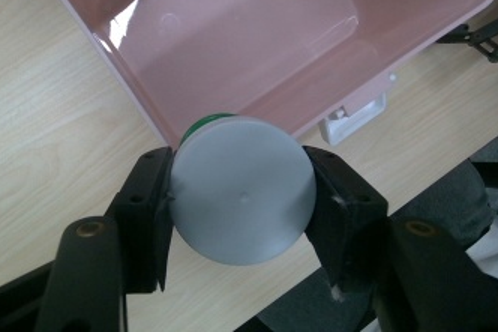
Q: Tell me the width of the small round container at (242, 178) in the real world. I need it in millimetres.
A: About 40 millimetres.
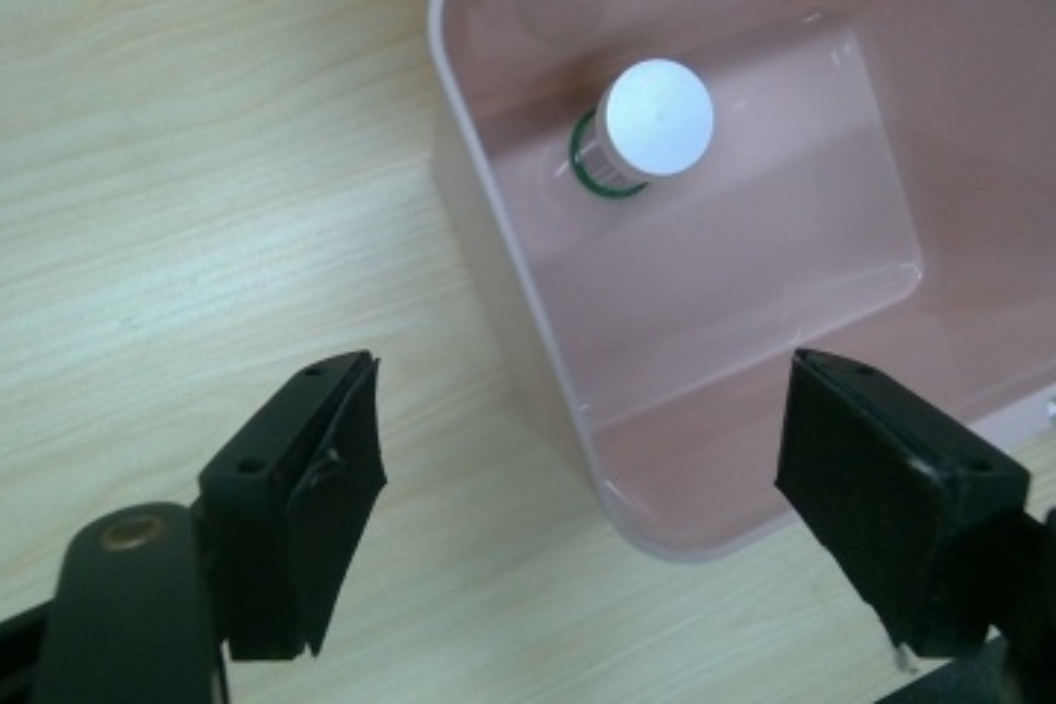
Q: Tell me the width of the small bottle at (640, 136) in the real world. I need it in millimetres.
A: About 37 millimetres.
